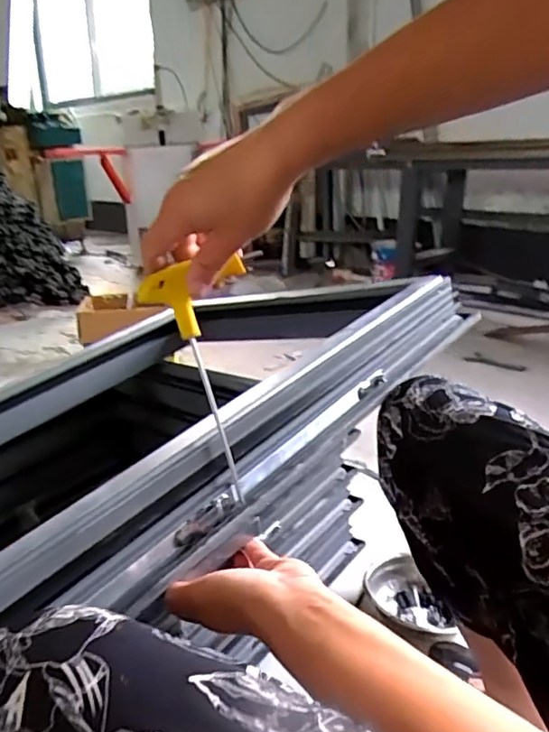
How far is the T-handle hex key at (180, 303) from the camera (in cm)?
48.9
